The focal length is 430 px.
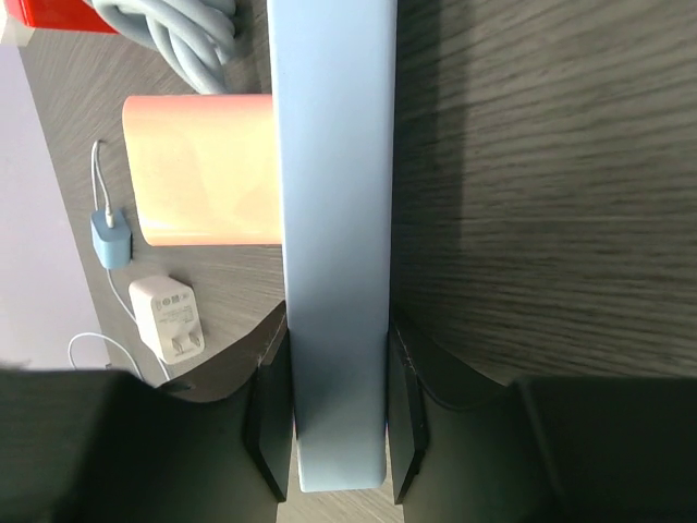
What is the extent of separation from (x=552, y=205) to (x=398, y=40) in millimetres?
65

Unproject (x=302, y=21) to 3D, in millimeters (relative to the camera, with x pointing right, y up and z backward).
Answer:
(-10, 50, -89)

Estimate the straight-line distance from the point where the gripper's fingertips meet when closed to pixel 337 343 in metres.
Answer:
0.03

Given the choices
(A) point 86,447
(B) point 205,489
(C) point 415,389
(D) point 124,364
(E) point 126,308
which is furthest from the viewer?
(D) point 124,364

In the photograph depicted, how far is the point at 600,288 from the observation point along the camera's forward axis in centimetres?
9.8

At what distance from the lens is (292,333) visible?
0.12 meters

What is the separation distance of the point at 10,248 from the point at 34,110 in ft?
0.76

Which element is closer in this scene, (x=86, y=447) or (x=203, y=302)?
(x=86, y=447)

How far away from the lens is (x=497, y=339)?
0.12 metres

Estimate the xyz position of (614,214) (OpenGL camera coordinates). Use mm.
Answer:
(58, 10, -92)

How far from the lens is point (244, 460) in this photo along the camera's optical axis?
7.3 centimetres

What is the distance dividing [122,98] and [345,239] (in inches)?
12.07

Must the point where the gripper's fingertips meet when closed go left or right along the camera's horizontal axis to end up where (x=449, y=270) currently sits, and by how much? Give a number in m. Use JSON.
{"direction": "right", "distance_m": 0.033}

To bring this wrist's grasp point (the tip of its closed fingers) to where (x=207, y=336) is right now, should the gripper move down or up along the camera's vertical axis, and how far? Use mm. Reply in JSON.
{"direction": "down", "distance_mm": 37}

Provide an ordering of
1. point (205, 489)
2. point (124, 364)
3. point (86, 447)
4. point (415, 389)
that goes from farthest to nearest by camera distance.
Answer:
point (124, 364)
point (415, 389)
point (205, 489)
point (86, 447)

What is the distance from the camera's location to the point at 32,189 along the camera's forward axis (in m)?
0.70

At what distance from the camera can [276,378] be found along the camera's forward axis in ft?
0.33

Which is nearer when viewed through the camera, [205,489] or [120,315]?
[205,489]

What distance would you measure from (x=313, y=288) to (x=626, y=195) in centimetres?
7.4

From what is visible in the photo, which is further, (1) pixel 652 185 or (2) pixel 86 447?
(1) pixel 652 185

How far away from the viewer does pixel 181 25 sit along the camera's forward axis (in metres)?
0.15

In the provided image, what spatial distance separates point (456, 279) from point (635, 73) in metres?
0.07

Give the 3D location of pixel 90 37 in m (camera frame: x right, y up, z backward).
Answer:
(-0.214, 0.185, -0.349)

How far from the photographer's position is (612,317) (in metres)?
0.10

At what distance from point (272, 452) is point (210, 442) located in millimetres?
45

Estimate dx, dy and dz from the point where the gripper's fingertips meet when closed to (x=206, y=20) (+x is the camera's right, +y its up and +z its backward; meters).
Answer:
(-0.050, 0.106, -0.004)

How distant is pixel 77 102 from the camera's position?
1.456 feet
